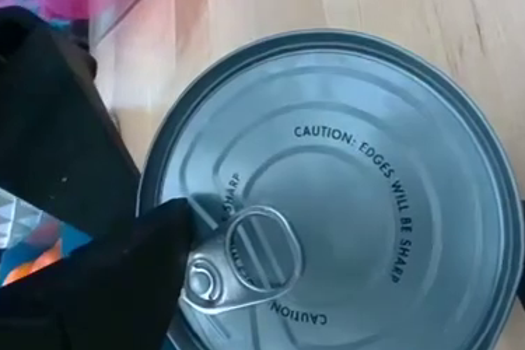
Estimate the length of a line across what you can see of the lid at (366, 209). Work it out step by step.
True span ≈ 8.3 cm
Opposite edges: (139, 209), (521, 209)
Span in the image = 521 - 139 = 382 px
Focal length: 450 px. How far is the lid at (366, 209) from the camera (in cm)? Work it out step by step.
Depth = focal length * true span / span in the image = 450 * 8.3 / 382 = 9.8 cm
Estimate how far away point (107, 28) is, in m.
0.357
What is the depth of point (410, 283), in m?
0.089
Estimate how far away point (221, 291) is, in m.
0.099
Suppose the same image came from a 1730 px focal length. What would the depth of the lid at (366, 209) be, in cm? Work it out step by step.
Depth = focal length * true span / span in the image = 1730 * 8.3 / 382 = 37.6 cm
